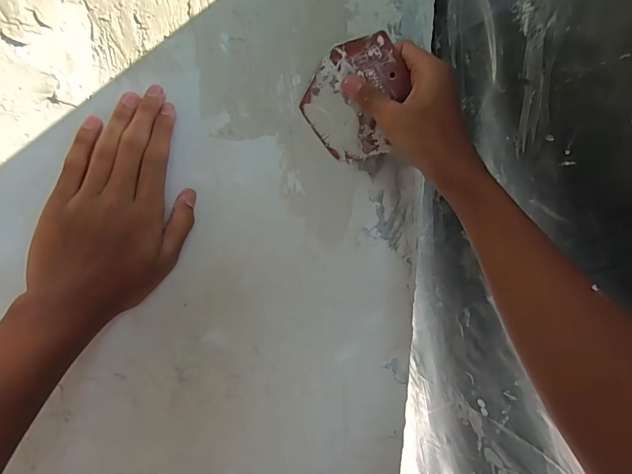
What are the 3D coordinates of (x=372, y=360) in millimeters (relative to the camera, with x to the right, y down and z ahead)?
(62, 135, 404)

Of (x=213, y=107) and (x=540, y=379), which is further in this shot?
(x=213, y=107)

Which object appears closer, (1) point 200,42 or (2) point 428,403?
(1) point 200,42

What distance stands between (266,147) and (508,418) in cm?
41.0

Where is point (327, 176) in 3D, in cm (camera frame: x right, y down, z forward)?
(1.1, -5.8, 35.0)

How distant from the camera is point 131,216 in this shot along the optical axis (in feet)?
0.88

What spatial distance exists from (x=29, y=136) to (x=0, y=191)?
0.04 m

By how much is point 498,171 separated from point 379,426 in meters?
0.31

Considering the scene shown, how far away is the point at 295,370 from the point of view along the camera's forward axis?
36.7cm

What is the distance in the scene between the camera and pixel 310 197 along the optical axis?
34.9cm

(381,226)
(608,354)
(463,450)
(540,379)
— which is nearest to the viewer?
(608,354)

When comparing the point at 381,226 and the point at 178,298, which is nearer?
the point at 178,298

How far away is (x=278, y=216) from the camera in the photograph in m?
0.34

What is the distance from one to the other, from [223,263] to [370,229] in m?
0.15

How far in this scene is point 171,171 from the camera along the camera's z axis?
296 millimetres

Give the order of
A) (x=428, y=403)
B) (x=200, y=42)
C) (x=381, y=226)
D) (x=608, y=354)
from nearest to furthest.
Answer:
(x=608, y=354), (x=200, y=42), (x=381, y=226), (x=428, y=403)

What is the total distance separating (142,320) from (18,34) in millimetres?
222

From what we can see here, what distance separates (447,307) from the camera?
46.9 cm

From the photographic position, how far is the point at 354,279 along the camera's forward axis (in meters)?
0.38

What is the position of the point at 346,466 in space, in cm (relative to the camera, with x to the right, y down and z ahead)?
(3.4, 25.6, 41.1)

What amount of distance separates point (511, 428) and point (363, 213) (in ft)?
1.02

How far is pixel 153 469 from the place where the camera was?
327 mm

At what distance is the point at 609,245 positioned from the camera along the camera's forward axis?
0.897 feet
